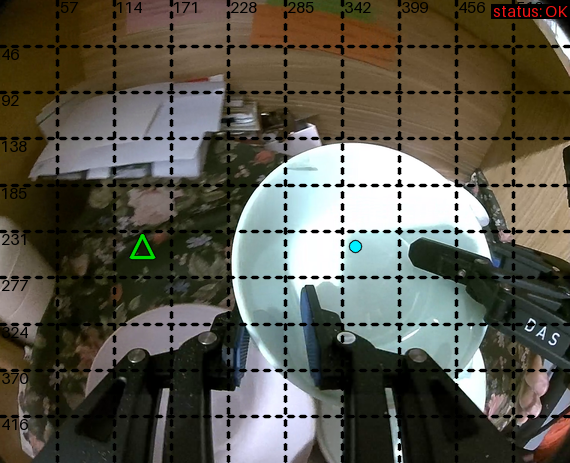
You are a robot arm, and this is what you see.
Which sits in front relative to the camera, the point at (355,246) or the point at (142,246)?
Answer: The point at (355,246).
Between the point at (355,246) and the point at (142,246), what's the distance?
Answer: About 23.5 centimetres.
